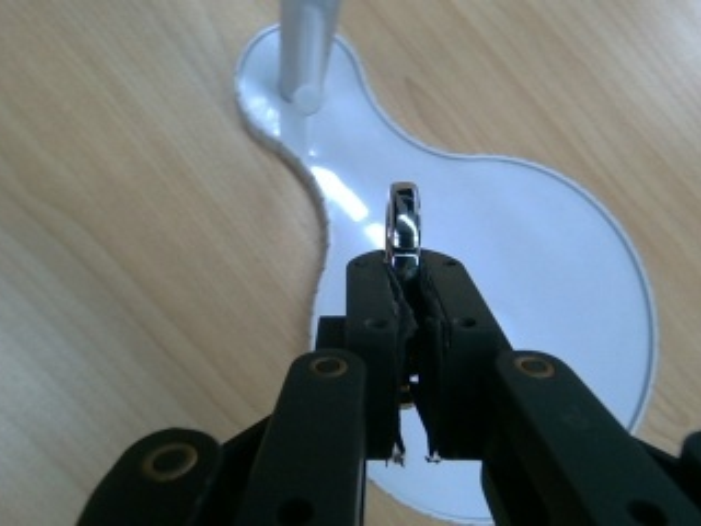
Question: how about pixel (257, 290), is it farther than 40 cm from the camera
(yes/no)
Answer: No

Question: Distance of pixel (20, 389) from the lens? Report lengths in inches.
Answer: 8.0 in

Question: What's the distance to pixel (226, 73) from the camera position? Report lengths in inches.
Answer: 8.8 in

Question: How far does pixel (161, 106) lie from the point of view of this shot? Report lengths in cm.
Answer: 21.8 cm

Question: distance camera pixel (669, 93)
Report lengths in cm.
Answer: 25.7 cm

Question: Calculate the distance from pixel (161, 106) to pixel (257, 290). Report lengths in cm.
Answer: 9.5 cm

